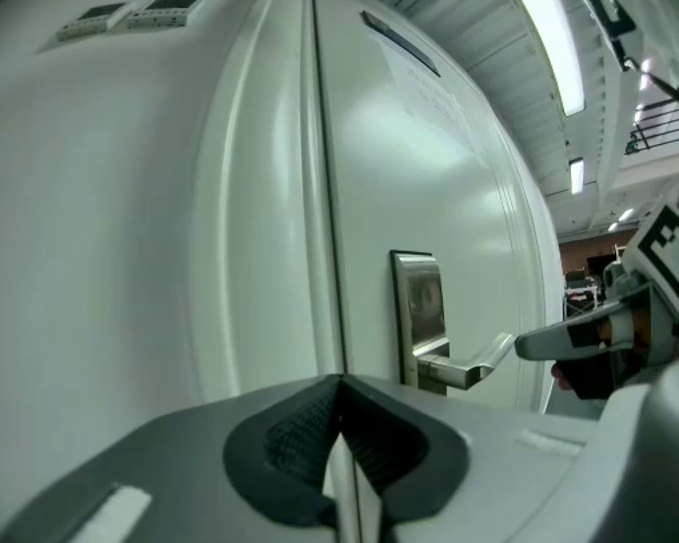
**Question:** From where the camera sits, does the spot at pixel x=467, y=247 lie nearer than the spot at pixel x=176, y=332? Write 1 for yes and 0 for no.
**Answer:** 0

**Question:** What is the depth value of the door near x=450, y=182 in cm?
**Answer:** 29.4 centimetres or so.

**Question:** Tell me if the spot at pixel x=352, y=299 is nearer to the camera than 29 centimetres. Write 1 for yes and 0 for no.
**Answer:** 1

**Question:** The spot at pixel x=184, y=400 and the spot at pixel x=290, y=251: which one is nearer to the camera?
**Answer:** The spot at pixel x=184, y=400 is in front.

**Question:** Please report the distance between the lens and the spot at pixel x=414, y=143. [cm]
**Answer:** Maybe 25.7 centimetres.

